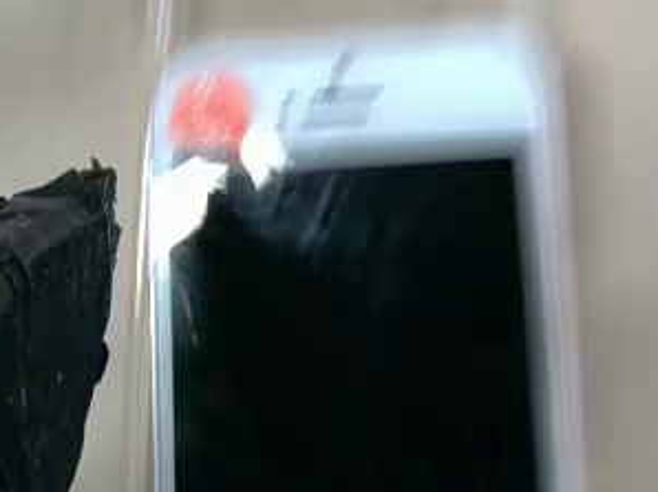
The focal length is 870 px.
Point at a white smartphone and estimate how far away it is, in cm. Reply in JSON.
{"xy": [334, 283], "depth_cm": 10.9}
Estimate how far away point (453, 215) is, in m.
0.113
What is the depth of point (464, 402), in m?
0.110
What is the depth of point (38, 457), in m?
0.076
